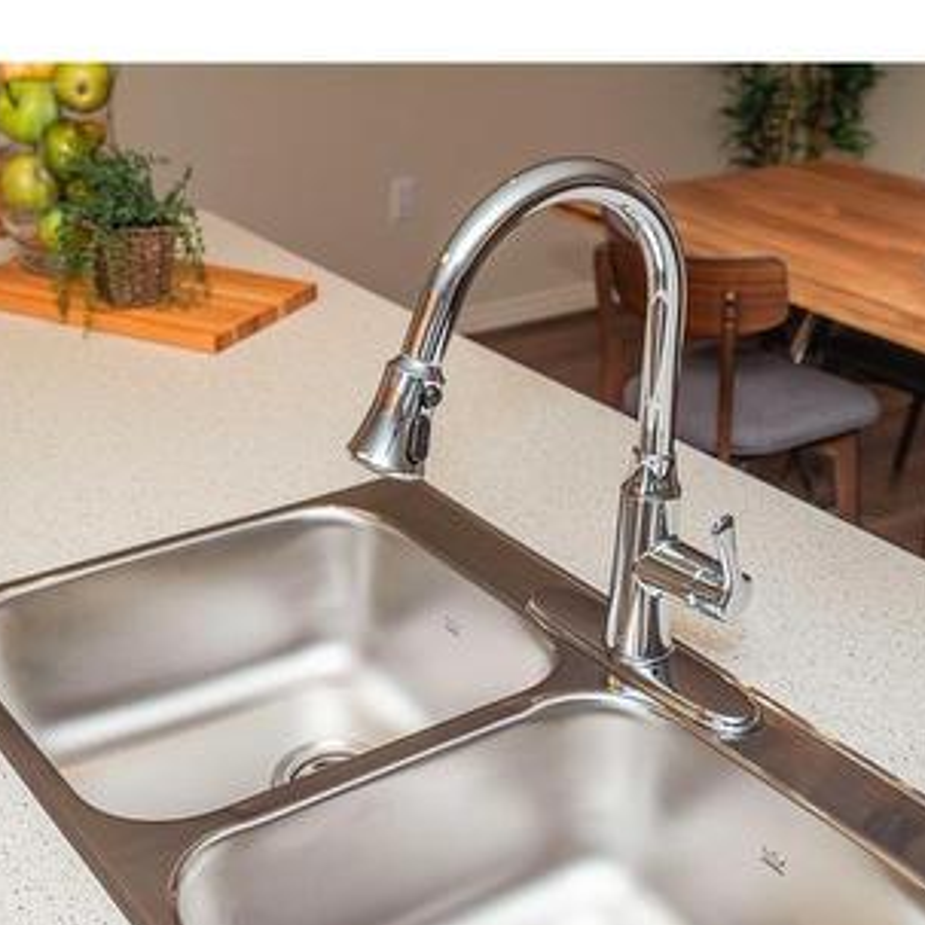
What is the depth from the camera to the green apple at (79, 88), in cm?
187.5
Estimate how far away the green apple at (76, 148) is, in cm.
187.3
